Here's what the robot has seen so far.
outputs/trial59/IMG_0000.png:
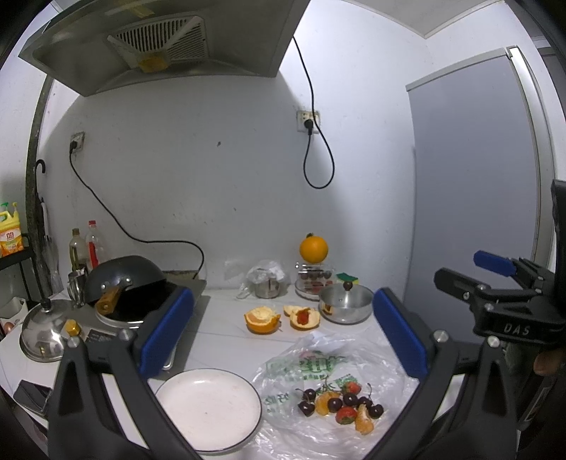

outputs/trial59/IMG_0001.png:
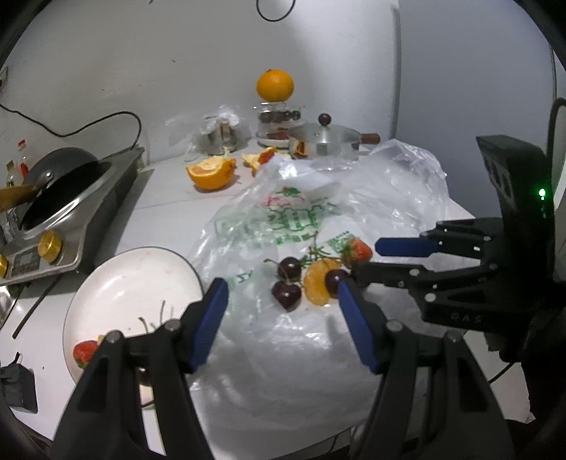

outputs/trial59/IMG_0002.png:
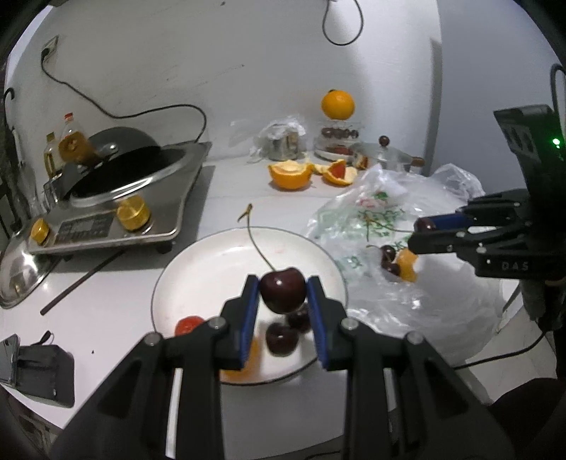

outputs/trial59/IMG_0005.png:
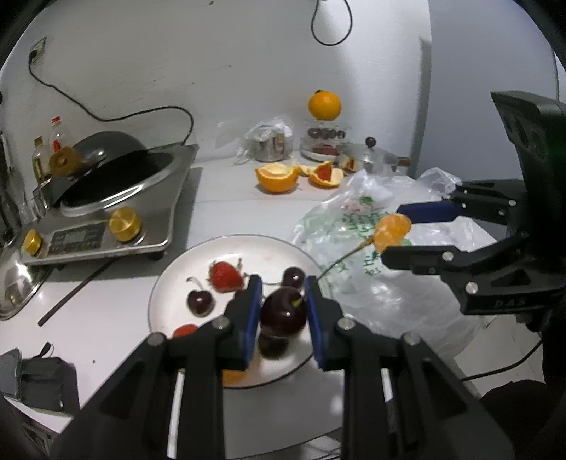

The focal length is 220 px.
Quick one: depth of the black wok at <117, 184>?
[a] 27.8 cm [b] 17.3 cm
[a] 27.8 cm
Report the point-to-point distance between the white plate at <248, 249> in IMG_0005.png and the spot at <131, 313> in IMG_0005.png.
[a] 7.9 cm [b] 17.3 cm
[b] 17.3 cm
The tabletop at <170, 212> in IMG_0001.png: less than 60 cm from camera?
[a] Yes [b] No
[a] Yes
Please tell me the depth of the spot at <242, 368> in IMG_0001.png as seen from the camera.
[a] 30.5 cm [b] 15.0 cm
[b] 15.0 cm
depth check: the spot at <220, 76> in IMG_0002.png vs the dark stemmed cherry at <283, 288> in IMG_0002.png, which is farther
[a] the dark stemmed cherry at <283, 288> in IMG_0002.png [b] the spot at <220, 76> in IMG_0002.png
[b] the spot at <220, 76> in IMG_0002.png
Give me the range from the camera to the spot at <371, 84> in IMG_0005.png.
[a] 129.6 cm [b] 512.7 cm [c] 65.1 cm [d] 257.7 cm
[c] 65.1 cm
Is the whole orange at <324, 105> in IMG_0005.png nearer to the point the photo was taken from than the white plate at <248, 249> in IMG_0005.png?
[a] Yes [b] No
[b] No
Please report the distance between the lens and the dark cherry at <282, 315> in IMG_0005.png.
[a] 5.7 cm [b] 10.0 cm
[b] 10.0 cm
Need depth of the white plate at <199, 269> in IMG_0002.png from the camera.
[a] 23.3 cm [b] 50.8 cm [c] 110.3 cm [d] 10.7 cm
[a] 23.3 cm
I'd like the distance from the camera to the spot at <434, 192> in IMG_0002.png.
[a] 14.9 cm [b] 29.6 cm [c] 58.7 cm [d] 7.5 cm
[b] 29.6 cm
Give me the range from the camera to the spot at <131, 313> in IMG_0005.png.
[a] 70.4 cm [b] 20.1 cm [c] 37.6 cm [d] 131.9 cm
[b] 20.1 cm
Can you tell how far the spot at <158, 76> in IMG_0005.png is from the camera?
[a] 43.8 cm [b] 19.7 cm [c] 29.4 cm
[a] 43.8 cm
